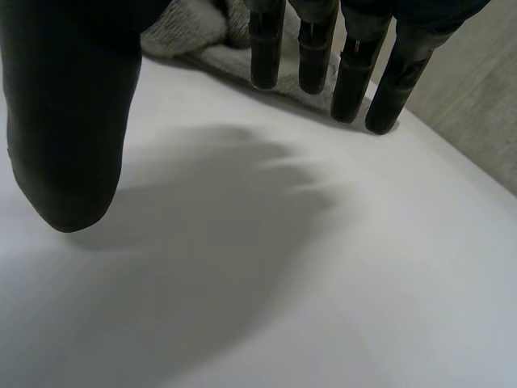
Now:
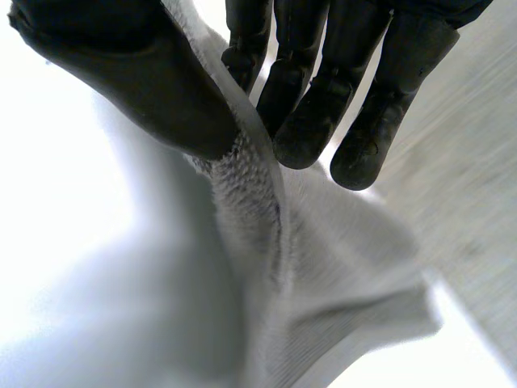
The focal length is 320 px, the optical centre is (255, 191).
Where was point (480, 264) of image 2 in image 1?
out of view
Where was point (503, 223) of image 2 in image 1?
out of view
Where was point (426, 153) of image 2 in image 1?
[505, 80]
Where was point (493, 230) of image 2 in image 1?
out of view
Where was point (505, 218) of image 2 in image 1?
out of view
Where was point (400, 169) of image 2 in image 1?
[474, 104]
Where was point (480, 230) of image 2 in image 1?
out of view
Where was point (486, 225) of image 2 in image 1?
out of view
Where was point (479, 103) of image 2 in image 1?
out of view
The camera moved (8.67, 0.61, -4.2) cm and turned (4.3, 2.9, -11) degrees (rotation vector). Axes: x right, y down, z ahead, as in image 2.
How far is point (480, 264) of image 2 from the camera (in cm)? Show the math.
Same point in image 1: out of view, so can't triangulate
Depth ≈ 51.1 cm
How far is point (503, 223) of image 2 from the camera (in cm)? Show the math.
Same point in image 1: out of view, so can't triangulate
Depth ≈ 49.4 cm
